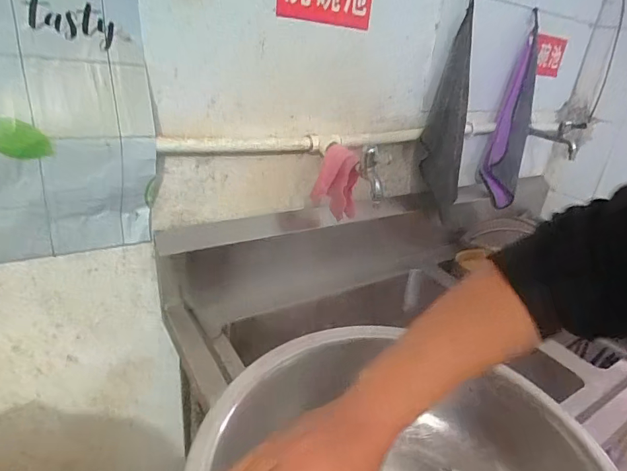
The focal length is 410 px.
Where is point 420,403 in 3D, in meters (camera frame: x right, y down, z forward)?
(0.091, 0.142, 0.344)

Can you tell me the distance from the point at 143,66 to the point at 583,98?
46.56 inches

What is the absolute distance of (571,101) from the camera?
117.0 centimetres

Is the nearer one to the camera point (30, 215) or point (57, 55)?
point (57, 55)

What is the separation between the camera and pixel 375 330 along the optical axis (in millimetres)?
530

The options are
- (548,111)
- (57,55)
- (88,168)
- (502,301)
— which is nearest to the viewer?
(502,301)

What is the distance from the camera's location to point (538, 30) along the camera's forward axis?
994mm

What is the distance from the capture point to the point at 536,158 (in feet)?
4.125

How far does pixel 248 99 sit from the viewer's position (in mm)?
725

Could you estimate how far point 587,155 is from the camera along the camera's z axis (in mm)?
1171

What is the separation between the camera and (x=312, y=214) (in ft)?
2.753

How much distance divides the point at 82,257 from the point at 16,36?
0.313 metres

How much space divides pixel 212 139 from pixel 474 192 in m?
0.708

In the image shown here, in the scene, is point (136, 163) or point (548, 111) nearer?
point (136, 163)

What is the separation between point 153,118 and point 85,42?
12.2 centimetres

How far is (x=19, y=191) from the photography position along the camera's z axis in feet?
1.858

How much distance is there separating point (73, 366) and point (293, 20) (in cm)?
69.6

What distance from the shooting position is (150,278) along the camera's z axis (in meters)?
0.748

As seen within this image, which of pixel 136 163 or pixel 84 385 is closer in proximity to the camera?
pixel 136 163

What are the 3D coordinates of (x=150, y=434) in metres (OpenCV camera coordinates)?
(-0.343, 0.423, 0.899)

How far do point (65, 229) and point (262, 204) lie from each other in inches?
12.78

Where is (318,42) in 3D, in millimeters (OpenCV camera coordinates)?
(9, -340, 727)

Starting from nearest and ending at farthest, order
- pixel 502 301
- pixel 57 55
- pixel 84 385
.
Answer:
pixel 502 301 < pixel 57 55 < pixel 84 385
